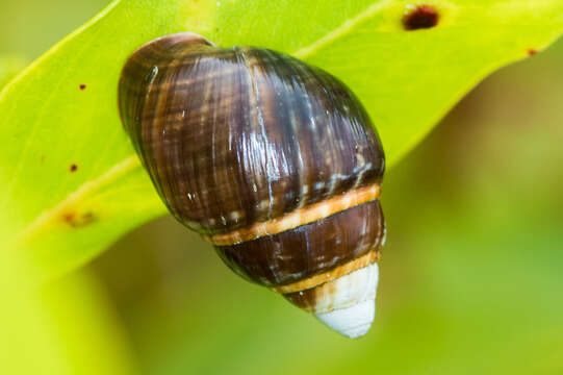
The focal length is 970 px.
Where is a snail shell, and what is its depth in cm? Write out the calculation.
Location: (264, 169)
Edge pixels: (150, 44), (375, 296)
Size in pixels = √((375 − 150)² + (296 − 44)²) = 338 px
Physical size ≈ 1.8 cm
Depth = focal length × physical size ÷ size in pixels = 970 × 1.8 ÷ 338 = 5.2 cm
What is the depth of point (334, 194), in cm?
5.3
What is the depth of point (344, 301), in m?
0.058
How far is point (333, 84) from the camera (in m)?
0.052
